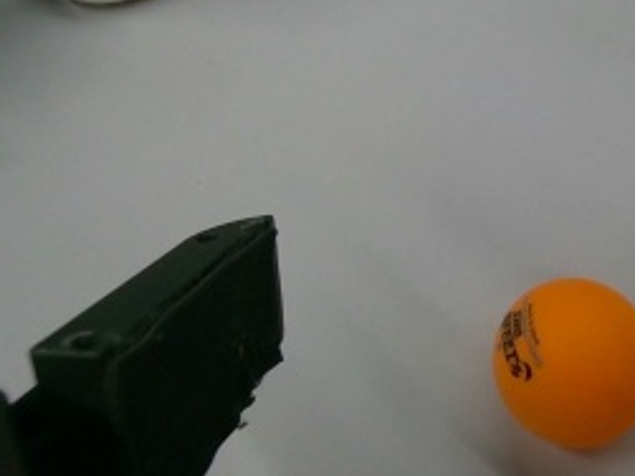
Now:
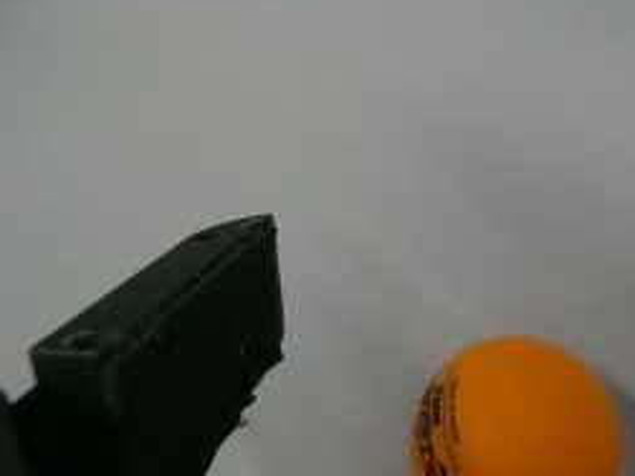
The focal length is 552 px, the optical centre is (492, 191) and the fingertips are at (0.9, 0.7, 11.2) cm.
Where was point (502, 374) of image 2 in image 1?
[567, 299]
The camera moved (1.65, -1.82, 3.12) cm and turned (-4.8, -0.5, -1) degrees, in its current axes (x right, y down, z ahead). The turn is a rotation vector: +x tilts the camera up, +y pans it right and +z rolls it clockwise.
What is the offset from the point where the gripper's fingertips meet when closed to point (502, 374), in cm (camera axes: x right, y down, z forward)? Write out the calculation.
Match in image 1: (567, 299)
Lens distortion: small
With the camera's turn undone = (567, 299) rotated by (4.8, 0.5, 1) degrees = (569, 253)
Disparity in y = 253 - 374 = -121 px
Pixels from centre = 253 - 191 = 62 px
Depth = (focal length · move down - pixels from centre · move ahead) / disparity = (552 · (-1.82) - 62 · 3.12) / (-121) = (-1004.64 - 193.44) / (-121) = -1198.08 / (-121) = 9.9 cm
Right of the camera = (x - centre x) · depth / focal length = (502 - 492) · 9.9 / 552 = 0.2 cm
Down from the camera = (y - centre y) · depth / focal length = (374 - 191) · 9.9 / 552 = 3.3 cm
From the fingertips = (right, down, depth) - fingertips = (0.2, 3.3, 9.9) - (0.9, 0.7, 11.2) = (-0.7, 2.6, -1.3) cm
Would the fingertips close on that exact spot? no
